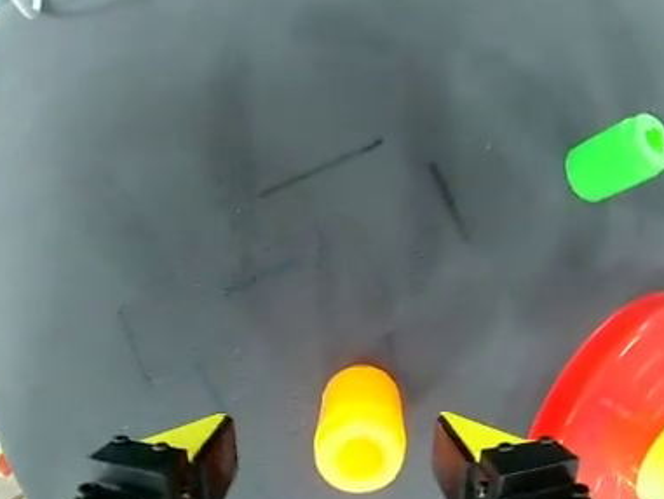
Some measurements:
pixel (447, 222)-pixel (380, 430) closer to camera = Pixel (380, 430)
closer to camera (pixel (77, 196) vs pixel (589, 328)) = Pixel (589, 328)
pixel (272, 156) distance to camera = 6.1 inches
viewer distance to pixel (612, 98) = 5.4 inches
